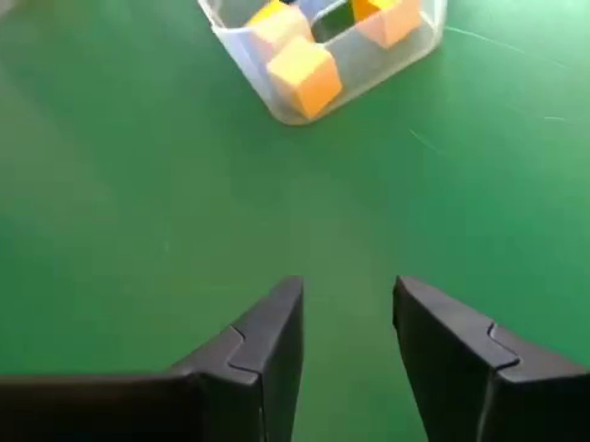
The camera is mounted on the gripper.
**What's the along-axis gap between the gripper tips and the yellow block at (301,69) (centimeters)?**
roughly 13.0 cm

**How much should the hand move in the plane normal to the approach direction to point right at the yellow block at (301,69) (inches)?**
0.7 in left; 2.2 in up

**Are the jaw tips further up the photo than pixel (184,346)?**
yes

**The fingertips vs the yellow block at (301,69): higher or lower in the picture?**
lower

